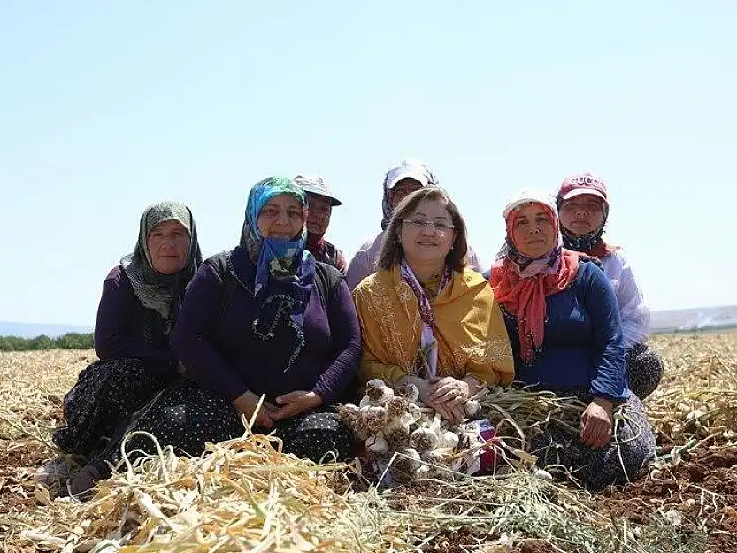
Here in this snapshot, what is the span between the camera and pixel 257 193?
457 centimetres

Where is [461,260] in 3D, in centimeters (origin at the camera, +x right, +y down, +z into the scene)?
(53, -9, 485)

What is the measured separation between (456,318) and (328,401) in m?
0.84

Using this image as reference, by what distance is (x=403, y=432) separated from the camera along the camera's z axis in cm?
413

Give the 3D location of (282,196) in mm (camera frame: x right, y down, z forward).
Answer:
(-456, -423, 4510)

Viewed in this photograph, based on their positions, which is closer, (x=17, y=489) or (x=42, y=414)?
(x=17, y=489)

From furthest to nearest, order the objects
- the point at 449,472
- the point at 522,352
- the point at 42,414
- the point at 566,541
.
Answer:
the point at 42,414, the point at 522,352, the point at 449,472, the point at 566,541

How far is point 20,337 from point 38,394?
45.8 feet

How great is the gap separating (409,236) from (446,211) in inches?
9.9

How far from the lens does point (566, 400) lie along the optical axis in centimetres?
468

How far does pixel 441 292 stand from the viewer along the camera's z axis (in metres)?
4.75

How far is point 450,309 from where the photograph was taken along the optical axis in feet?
15.5

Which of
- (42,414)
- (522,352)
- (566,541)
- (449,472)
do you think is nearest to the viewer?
(566,541)

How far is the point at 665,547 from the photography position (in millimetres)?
3459

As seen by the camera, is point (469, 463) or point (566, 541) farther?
point (469, 463)

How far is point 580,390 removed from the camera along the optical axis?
188 inches

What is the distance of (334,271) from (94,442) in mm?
1697

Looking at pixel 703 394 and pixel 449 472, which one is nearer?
pixel 449 472

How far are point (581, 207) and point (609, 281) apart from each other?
2.70 ft

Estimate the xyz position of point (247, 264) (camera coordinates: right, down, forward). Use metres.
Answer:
(-0.66, -0.07, 4.61)

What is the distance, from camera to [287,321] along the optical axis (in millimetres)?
4479

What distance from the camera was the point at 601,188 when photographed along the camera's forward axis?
5.54 m

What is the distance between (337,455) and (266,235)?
3.99ft
